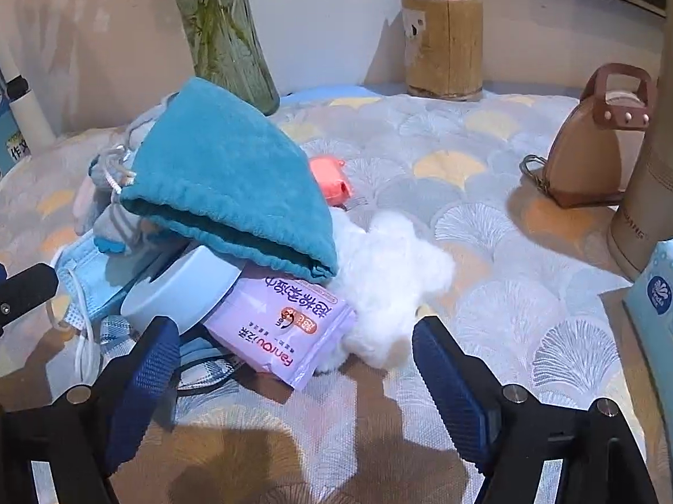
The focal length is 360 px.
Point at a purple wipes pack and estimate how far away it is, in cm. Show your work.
Pixel: (277, 321)
Endpoints: (247, 363), (308, 283)
Apparent span = sqrt((308 - 247)^2 + (363 - 283)^2) = 101 px
True span ≈ 3.8 cm
Depth = focal length * true span / apparent span = 360 * 3.8 / 101 = 13.5 cm
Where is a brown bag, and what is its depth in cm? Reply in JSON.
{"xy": [587, 168], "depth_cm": 17.5}
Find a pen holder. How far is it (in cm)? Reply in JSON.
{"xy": [443, 30], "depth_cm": 28.9}
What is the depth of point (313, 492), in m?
0.11
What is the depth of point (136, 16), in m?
0.37
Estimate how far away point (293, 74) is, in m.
0.42
